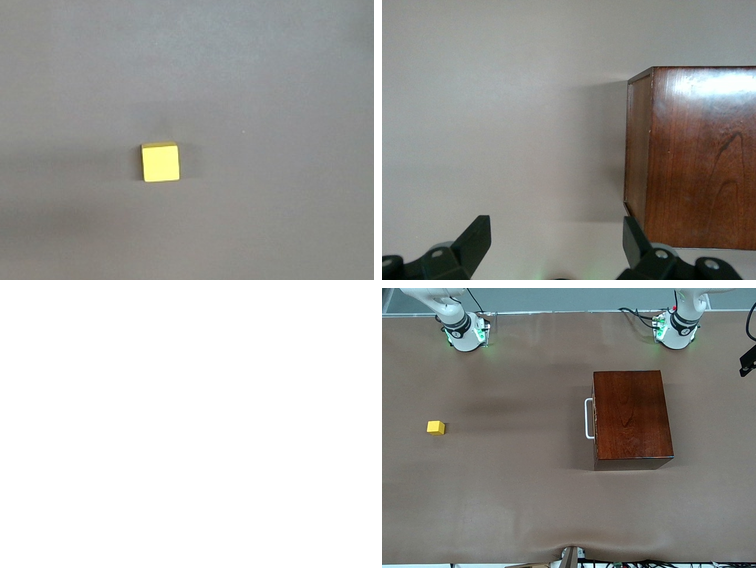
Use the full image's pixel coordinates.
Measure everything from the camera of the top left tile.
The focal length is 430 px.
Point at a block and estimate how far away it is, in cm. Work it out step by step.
Position in the image: (159, 162)
Endpoints: (160, 142), (160, 182)
Apparent span = 182 - 142 = 40 px
True span ≈ 5.6 cm
Depth = focal length * true span / apparent span = 430 * 5.6 / 40 = 60.2 cm
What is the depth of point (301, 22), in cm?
61.0
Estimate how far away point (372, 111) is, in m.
0.629
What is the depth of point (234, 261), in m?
0.675
